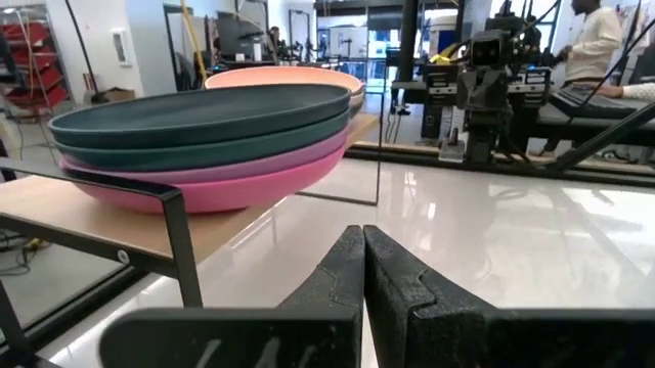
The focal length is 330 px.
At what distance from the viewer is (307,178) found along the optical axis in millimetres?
202

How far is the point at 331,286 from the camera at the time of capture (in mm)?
65

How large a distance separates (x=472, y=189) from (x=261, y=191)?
1.741ft

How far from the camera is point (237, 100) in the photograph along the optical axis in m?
0.301

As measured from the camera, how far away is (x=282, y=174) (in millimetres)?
186

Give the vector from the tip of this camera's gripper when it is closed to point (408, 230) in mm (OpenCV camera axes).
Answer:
(104, 45, 372)

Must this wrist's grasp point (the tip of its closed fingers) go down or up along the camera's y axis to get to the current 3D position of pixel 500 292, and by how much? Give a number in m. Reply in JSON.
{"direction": "down", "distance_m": 0.099}

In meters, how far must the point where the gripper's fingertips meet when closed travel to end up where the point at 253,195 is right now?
0.093

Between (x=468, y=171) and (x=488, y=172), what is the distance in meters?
0.041

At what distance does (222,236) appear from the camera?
0.185 m

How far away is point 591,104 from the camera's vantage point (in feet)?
2.901

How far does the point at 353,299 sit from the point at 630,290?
0.460 m

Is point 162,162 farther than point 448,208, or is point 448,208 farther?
point 448,208

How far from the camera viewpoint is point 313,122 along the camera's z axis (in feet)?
0.624

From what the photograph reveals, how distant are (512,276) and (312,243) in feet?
0.820

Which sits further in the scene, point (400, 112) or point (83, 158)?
point (400, 112)

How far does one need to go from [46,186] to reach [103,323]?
0.165 metres

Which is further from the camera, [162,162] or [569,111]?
[569,111]

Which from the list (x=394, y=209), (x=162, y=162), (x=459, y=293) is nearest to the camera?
(x=459, y=293)

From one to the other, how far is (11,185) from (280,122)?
0.234 meters

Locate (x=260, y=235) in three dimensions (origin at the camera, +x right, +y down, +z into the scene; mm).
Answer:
(-101, 72, 481)

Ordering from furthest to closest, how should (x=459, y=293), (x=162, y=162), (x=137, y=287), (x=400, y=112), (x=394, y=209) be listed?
(x=400, y=112)
(x=394, y=209)
(x=137, y=287)
(x=162, y=162)
(x=459, y=293)

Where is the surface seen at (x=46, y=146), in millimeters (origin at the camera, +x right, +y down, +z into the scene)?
(-3159, -443, 3643)

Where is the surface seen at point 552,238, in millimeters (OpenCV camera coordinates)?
(310, 73, 458)

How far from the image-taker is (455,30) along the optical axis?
1085 millimetres

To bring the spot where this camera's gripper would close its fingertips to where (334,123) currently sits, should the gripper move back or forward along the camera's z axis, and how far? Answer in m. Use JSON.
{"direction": "forward", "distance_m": 0.094}

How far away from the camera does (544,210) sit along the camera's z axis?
21.08 inches
